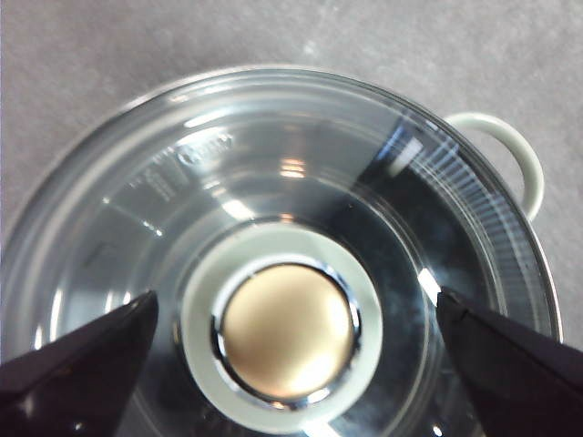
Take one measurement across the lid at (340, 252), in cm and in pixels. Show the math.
Physical size ≈ 23.2 cm
Endpoints: (6, 252), (540, 252)
Size in the image = 540 - 6 = 534 px
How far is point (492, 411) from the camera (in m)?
0.104
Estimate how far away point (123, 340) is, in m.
0.106
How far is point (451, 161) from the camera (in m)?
0.204
